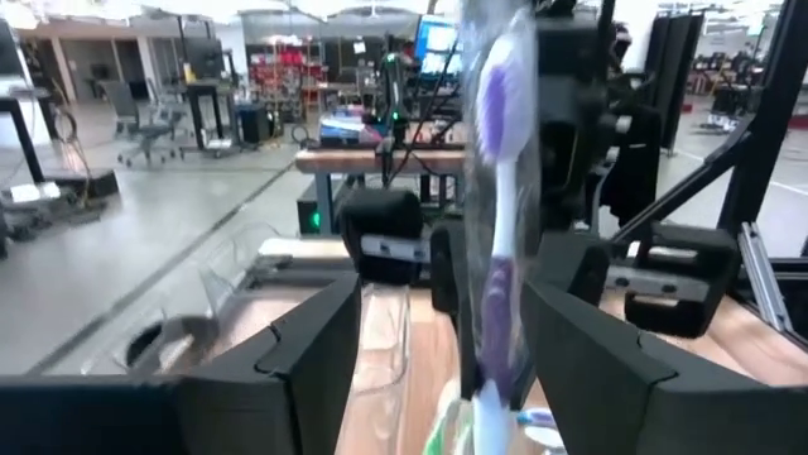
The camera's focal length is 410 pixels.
Quick one: gripper-relative move to the toothbrush at pixel (506,113), all three components (metres)? Answer in JSON. Use signs: + is right and down and forward.

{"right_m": 0.02, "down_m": -0.05, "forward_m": 0.03}

